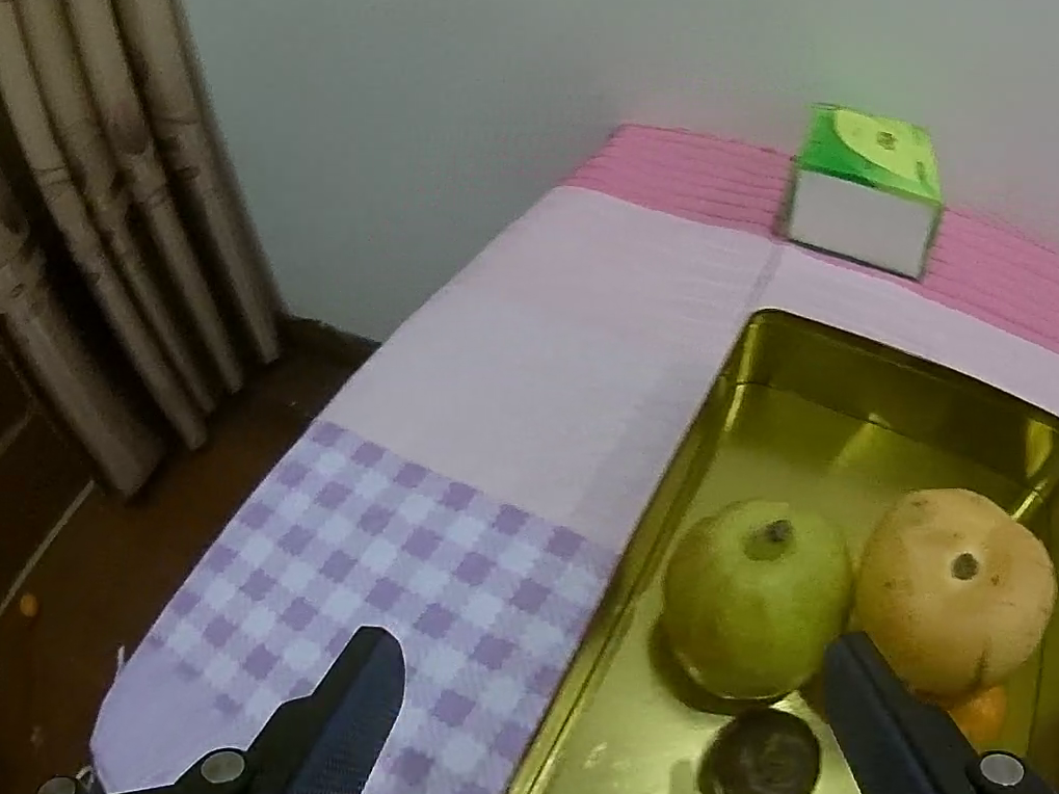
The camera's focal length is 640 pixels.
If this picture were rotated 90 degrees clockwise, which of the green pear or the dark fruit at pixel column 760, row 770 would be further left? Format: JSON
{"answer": "the dark fruit"}
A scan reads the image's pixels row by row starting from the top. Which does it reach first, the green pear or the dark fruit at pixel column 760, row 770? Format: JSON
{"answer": "the green pear"}
